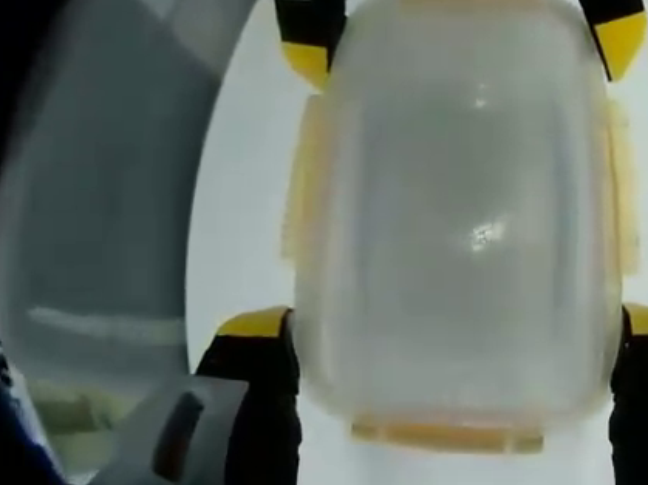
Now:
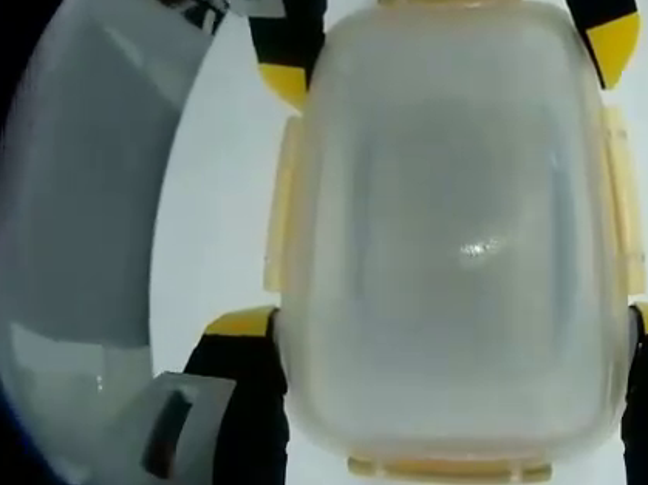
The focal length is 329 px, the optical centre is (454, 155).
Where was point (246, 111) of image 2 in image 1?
hidden
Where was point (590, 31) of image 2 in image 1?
on the gripper
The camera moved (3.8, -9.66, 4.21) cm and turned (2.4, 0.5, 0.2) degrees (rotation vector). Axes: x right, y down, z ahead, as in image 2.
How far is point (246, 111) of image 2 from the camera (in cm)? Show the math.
Match in image 1: hidden, so can't triangulate
Depth ≈ 19.9 cm
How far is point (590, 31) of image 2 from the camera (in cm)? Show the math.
Match in image 1: it moves with the camera, so can't triangulate
Depth ≈ 9.0 cm
